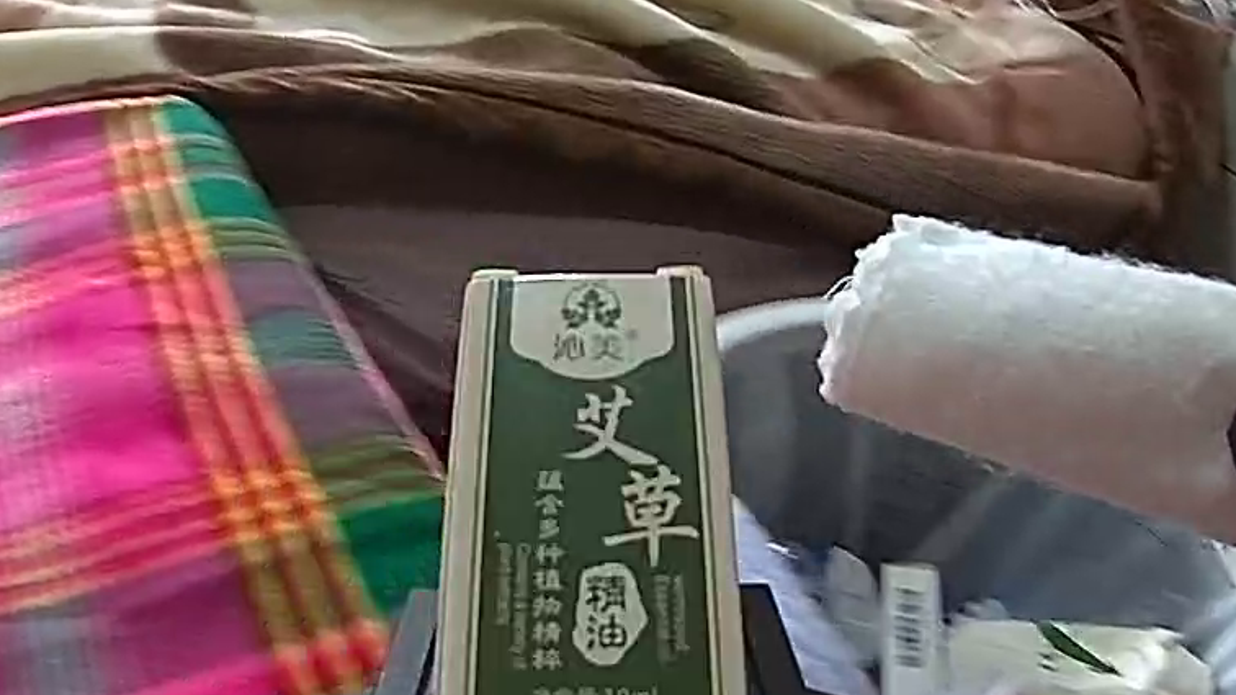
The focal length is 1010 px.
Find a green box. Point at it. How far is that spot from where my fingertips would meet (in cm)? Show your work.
Where the fingertips would meet: pixel (581, 626), depth ≈ 13.1 cm
Green box: pixel (584, 542), depth ≈ 10.2 cm
Forward = object depth - fingertip depth = 10.2 - 13.1 = -2.9 cm
Right of the fingertips ≈ 0.0 cm
Down from the fingertips ≈ -1.7 cm
Total distance = sqrt(forward^2 + right^2 + down^2) = sqrt((-2.9)^2 + 0.0^2 + (-1.7)^2) = 3.4 cm
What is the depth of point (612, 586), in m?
0.099
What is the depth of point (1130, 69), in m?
0.815
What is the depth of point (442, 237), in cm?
54.5
